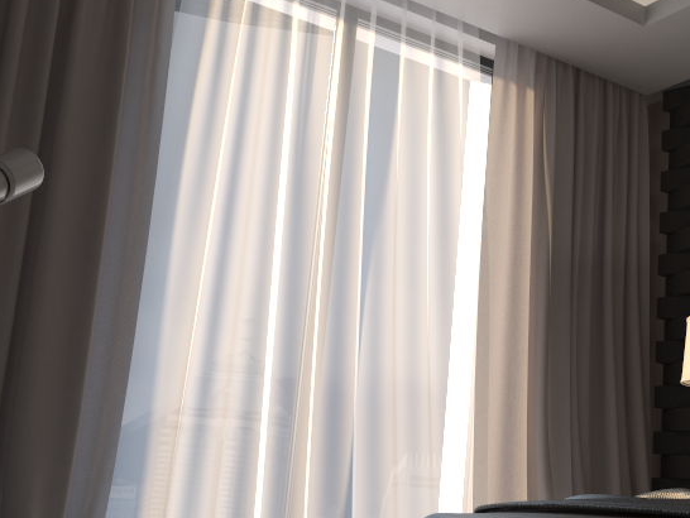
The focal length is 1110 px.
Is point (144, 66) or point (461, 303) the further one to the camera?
point (461, 303)

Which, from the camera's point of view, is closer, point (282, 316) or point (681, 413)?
point (282, 316)

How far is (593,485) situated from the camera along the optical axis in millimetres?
4716

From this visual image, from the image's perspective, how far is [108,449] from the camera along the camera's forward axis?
11.6 feet

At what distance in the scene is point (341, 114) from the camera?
4300mm

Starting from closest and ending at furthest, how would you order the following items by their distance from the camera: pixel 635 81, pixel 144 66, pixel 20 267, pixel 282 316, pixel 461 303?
pixel 20 267
pixel 144 66
pixel 282 316
pixel 461 303
pixel 635 81

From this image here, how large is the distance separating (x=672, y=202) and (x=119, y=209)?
2592mm

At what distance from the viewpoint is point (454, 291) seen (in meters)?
4.47

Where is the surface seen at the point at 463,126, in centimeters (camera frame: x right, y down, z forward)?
(50, -55, 463)

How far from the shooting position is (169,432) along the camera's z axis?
3.72m

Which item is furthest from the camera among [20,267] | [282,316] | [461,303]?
[461,303]

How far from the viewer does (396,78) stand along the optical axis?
14.4 feet

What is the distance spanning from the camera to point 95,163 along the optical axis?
3.60 m

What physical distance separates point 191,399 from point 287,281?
54 centimetres

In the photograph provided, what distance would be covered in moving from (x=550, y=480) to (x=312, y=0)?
83.0 inches

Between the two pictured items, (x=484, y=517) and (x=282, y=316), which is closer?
(x=484, y=517)

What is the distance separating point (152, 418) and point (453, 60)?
1.91m

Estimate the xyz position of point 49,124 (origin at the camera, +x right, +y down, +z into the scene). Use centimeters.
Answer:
(-92, -43, 364)

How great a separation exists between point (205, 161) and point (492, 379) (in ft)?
4.88

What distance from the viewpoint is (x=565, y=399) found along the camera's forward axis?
4.63 meters

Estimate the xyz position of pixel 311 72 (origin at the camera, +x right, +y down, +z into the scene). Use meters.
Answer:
(-0.12, -0.70, 4.17)

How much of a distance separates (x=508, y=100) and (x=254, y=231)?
1360mm

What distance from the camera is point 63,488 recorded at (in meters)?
3.35
